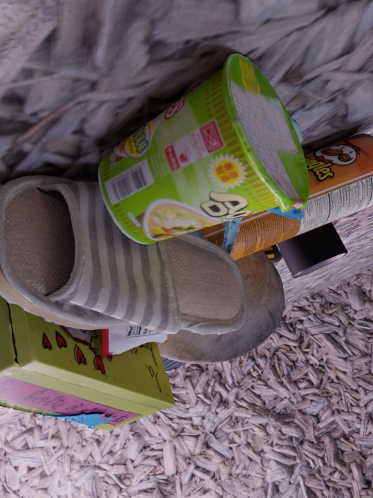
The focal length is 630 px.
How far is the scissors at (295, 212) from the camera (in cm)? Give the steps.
Opposite edges: (300, 127), (222, 247)
True size parallel to the image plane: about 12.1 cm
Size in pixels = sqrt((300 - 222)^2 + (247 - 127)^2) = 143 px
Depth = focal length * true size / size in pixels = 630 * 12.1 / 143 = 53.3 cm
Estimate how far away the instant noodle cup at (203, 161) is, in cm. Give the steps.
Opposite edges: (119, 229), (281, 101)
True size parallel to the image plane: about 13.1 cm
Size in pixels = sqrt((281 - 119)^2 + (229 - 101)^2) = 206 px
Depth = focal length * true size / size in pixels = 630 * 13.1 / 206 = 40.1 cm
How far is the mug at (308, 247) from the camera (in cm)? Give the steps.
Opposite edges: (284, 262), (340, 237)
True size parallel to the image plane: about 8.4 cm
Size in pixels = sqrt((340 - 284)^2 + (262 - 237)^2) = 61 px
Depth = focal length * true size / size in pixels = 630 * 8.4 / 61 = 86.8 cm
